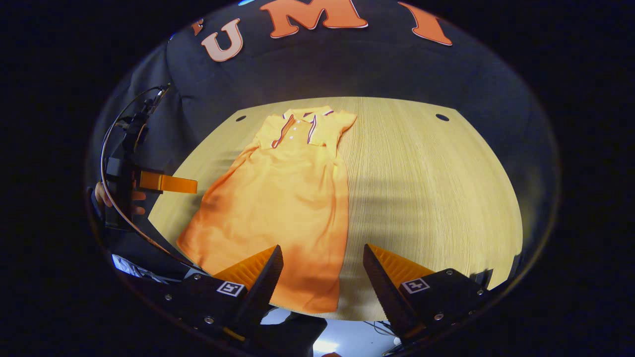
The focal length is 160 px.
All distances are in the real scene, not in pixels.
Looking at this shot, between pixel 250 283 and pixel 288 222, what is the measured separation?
0.526 ft

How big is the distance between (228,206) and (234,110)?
28.27 inches

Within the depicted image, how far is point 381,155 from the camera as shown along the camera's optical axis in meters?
0.301

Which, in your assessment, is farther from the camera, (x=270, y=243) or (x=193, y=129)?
(x=193, y=129)

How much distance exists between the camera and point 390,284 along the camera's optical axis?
7.2cm

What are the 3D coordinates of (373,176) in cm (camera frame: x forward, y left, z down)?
(27.3, -9.8, -1.3)

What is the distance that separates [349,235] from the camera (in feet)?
0.693

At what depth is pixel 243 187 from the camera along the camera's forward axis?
0.301 metres

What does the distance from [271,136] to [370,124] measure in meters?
0.270

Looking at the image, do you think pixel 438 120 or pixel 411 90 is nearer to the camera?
pixel 438 120

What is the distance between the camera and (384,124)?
1.247ft

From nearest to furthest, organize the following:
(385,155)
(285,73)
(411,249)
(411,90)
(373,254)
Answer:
1. (373,254)
2. (411,249)
3. (385,155)
4. (411,90)
5. (285,73)

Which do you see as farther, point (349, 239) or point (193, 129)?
point (193, 129)

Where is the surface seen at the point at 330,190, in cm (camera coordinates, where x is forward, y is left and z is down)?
(26.3, -2.0, 1.5)

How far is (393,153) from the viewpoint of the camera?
0.983ft

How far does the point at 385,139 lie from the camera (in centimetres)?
33.6

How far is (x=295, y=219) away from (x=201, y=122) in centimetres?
90.3

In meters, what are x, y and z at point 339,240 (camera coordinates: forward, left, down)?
(0.207, -0.029, 0.091)

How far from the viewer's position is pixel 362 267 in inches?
6.97

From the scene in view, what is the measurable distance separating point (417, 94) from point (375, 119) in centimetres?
30.0

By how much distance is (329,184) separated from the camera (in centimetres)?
27.2

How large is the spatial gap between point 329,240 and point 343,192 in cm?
9.3

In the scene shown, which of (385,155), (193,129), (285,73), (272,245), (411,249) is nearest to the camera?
(411,249)
